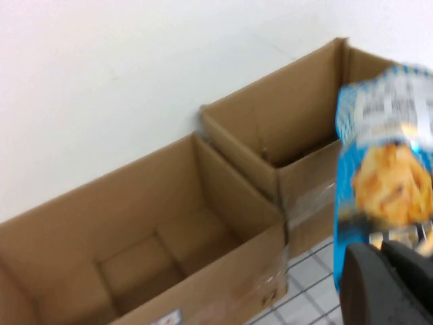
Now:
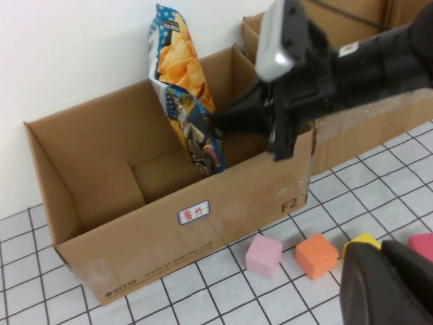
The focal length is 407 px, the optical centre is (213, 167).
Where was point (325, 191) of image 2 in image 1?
[306, 277]
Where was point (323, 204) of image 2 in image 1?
[306, 291]
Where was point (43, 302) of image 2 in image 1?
out of view
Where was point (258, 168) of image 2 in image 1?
[231, 267]
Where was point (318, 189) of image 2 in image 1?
[298, 274]
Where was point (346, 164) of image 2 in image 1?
[323, 244]
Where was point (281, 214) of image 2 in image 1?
[262, 307]
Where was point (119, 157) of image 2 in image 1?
[85, 254]
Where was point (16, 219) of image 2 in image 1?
out of view
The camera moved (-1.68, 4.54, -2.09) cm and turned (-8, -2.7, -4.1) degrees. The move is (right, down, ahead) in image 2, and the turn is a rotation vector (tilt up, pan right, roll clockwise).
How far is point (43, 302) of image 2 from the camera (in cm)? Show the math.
Same point in image 1: out of view, so can't triangulate
Estimated depth ~ 53.3 cm
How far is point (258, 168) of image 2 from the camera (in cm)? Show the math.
Same point in image 1: (231, 267)
Lens distortion: small
Without the rotation = (231, 267) rotated by (8, 2.7, 4.1) degrees = (245, 210)
Shift in y = 210 - 168 = 42 px
Pixels from centre = 210 - 167 = 43 px
Depth = (focal length * move down - pixels from centre * move ahead) / shift = (407 * 4.54 - 43 * (-2.09)) / 42 = (1847.78 - (-89.87)) / 42 = 1937.65 / 42 = 46.1 cm
